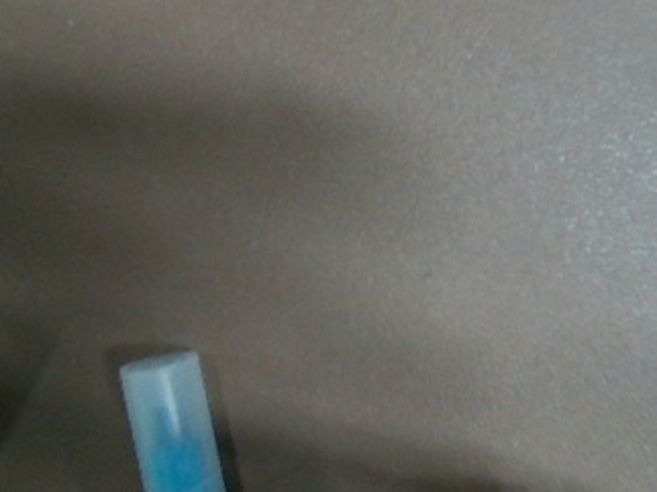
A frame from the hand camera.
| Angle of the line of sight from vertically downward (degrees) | 6 |
